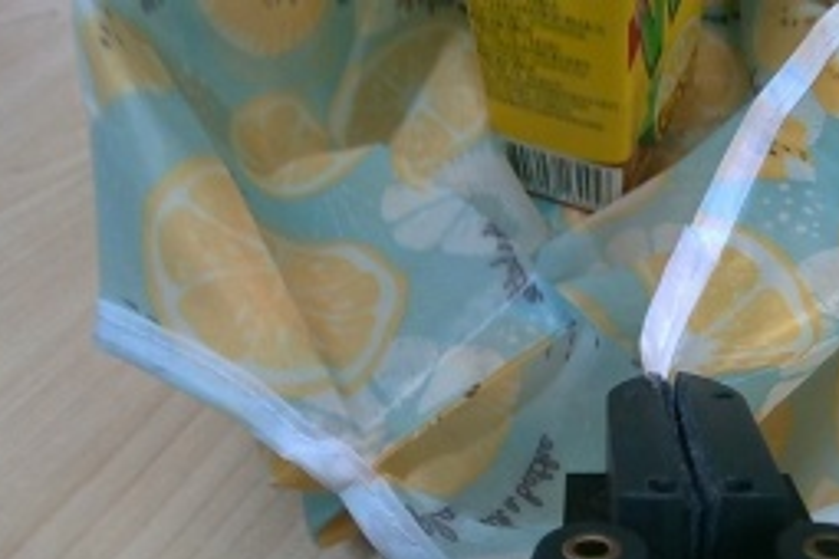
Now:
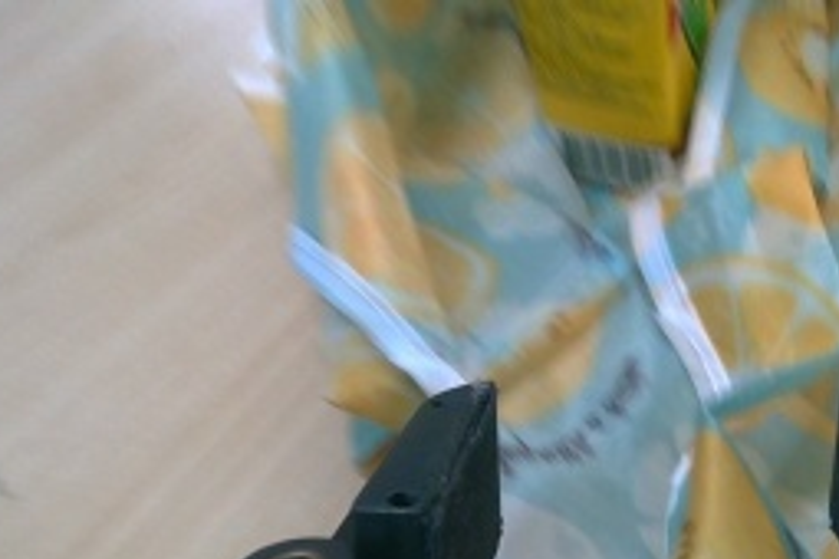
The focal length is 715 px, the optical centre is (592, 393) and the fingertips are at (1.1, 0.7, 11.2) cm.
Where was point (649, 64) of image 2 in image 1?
[607, 82]
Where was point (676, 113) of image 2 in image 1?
[630, 136]
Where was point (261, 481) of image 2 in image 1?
[180, 516]
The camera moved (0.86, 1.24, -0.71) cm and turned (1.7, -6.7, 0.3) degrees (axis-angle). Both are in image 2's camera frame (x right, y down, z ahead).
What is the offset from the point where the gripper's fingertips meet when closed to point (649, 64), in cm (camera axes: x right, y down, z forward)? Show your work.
Match in image 1: (607, 82)
Lens distortion: small
Corrected for the turn = (607, 82) rotated by (-1.7, 6.7, -0.3) degrees = (689, 104)
Shift in x = 689 − 649 = 40 px
Pixels from centre = 689 − 592 = 97 px
Depth = (focal length × move right − pixels from centre × move ahead) ÷ shift = (715 × 0.86 − 97 × (-0.71)) ÷ 40 = (614.9 − (-68.87)) ÷ 40 = 683.77 ÷ 40 = 17.1 cm
Right of the camera = (x − centre x) × depth ÷ focal length = (649 − 592) × 17.1 ÷ 715 = 1.4 cm
Down from the camera = (y − centre y) × depth ÷ focal length = (64 − 393) × 17.1 ÷ 715 = -7.9 cm
From the fingertips = (right, down, depth) − fingertips = (1.4, -7.9, 17.1) − (1.1, 0.7, 11.2) = (0.3, -8.6, 5.9) cm
If I closed now, would that point be between the fingertips? no
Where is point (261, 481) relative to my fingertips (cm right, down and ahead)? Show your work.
Match in image 1: (180, 516)
Lens distortion: small
Corrected for the turn = (180, 516) rotated by (-1.7, 6.7, -0.3) degrees = (284, 532)
Shift in y = 532 − 481 = 51 px
Pixels from centre = 532 − 393 = 139 px
Depth = (focal length × move down − pixels from centre × move ahead) ÷ shift = (715 × 1.24 − 139 × (-0.71)) ÷ 51 = (886.6 − (-98.69)) ÷ 51 = 985.29 ÷ 51 = 19.3 cm
Right of the camera = (x − centre x) × depth ÷ focal length = (261 − 592) × 19.3 ÷ 715 = -8.9 cm
Down from the camera = (y − centre y) × depth ÷ focal length = (481 − 393) × 19.3 ÷ 715 = 2.4 cm
From the fingertips = (right, down, depth) − fingertips = (-8.9, 2.4, 19.3) − (1.1, 0.7, 11.2) = (-10.0, 1.7, 8.1) cm
If I closed now, would that point be between the fingertips? no
